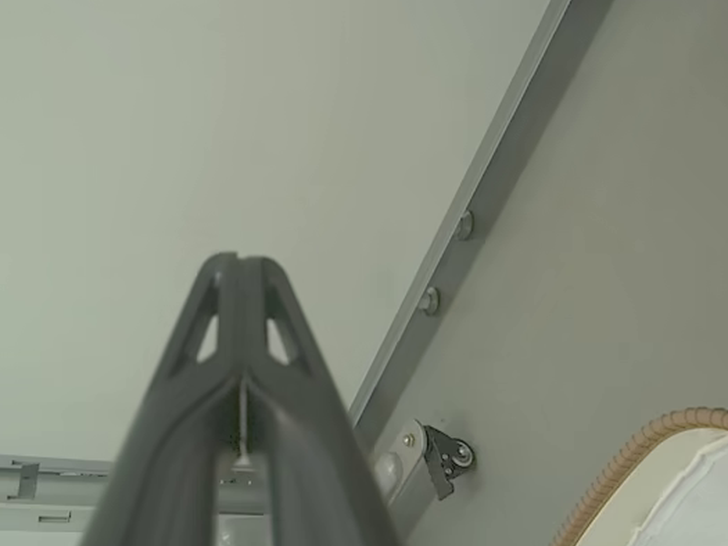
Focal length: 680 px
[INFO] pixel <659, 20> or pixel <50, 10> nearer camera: Pixel <50, 10>
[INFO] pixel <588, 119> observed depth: 0.704 m
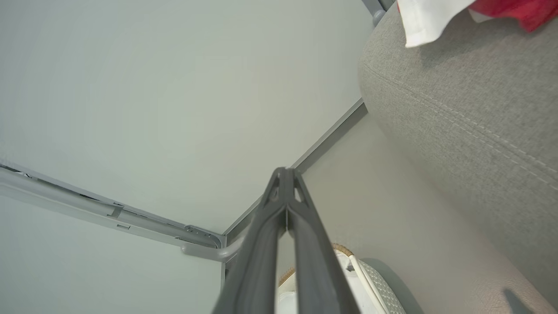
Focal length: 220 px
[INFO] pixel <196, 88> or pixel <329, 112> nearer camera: Pixel <196, 88>
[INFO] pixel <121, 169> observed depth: 0.653 m
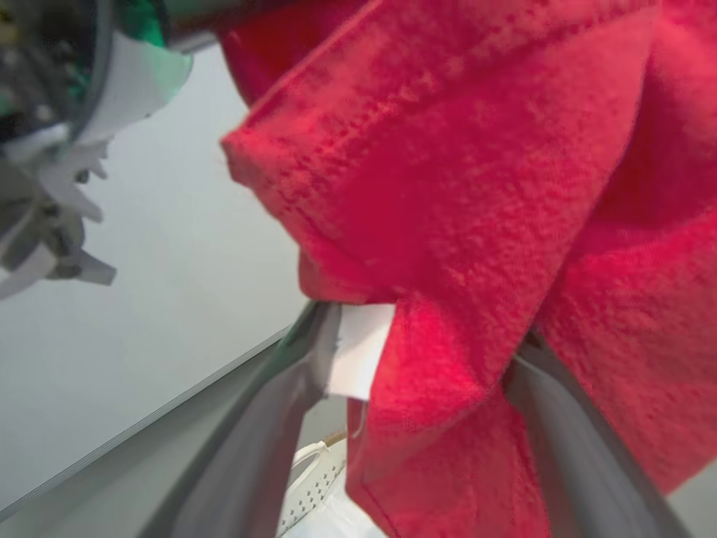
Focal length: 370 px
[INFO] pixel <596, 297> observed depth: 0.083 m
